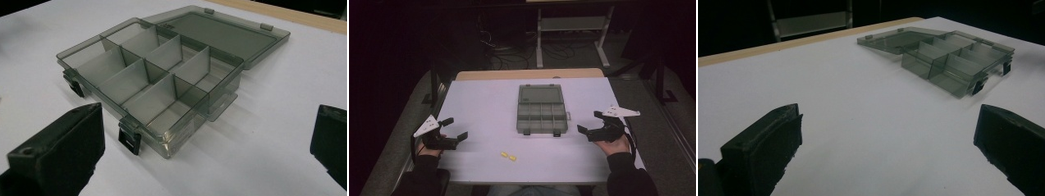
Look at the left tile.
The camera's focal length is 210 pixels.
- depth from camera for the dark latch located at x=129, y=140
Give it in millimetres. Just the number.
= 203
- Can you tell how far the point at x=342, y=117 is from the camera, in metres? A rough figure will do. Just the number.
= 0.07
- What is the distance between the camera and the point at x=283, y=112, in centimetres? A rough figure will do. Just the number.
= 22
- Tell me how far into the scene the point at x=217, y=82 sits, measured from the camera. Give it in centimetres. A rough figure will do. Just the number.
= 26
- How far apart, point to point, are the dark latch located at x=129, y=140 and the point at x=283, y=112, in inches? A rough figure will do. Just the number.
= 6
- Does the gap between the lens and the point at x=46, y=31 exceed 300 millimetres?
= Yes.
